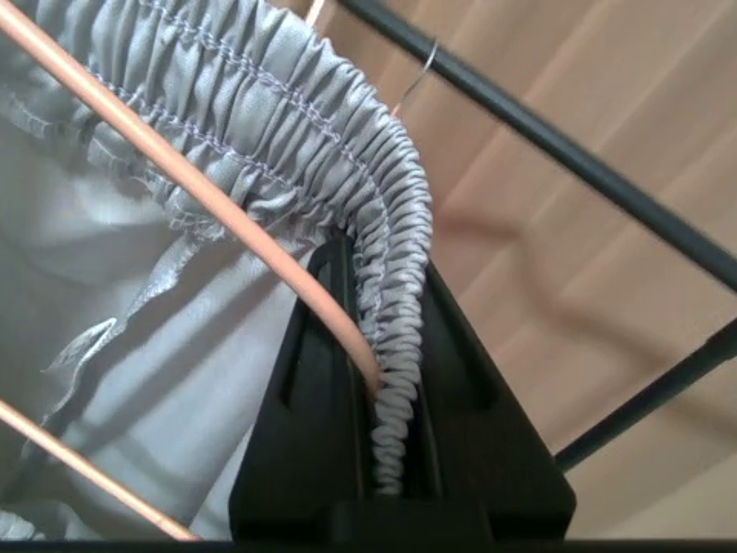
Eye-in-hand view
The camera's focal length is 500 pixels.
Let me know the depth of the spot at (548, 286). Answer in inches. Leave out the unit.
27.5
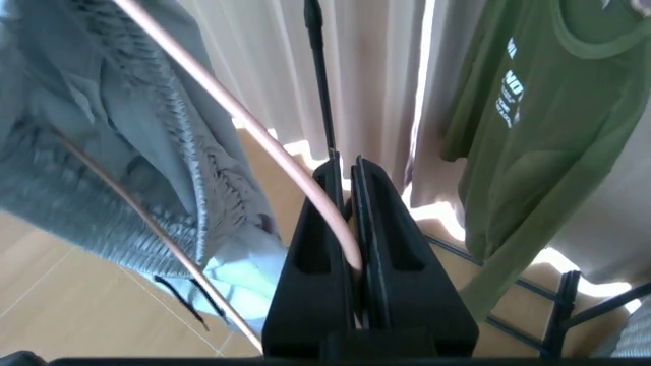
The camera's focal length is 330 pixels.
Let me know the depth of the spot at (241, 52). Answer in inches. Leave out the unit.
38.2
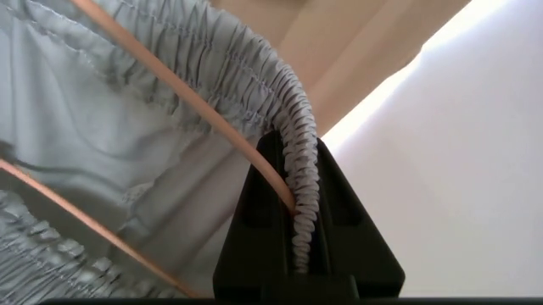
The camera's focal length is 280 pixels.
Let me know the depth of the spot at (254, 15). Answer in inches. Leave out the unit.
27.2
